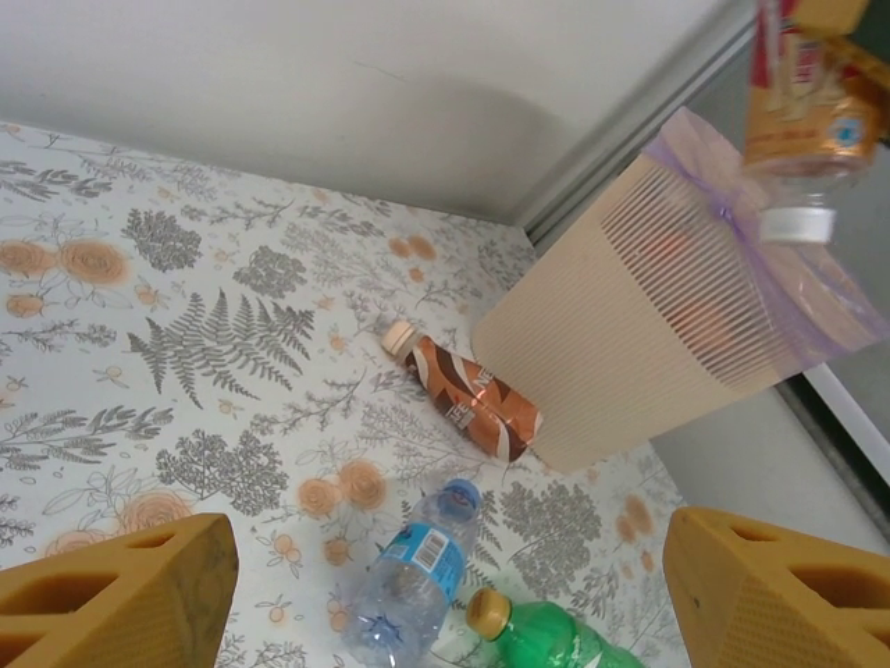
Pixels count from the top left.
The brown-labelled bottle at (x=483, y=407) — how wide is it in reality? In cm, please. Roughly 5.4 centimetres.
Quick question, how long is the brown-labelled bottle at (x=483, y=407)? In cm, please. Roughly 16.3 centimetres.
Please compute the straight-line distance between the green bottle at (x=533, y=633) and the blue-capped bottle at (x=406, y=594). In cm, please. Roughly 11.7 centimetres.
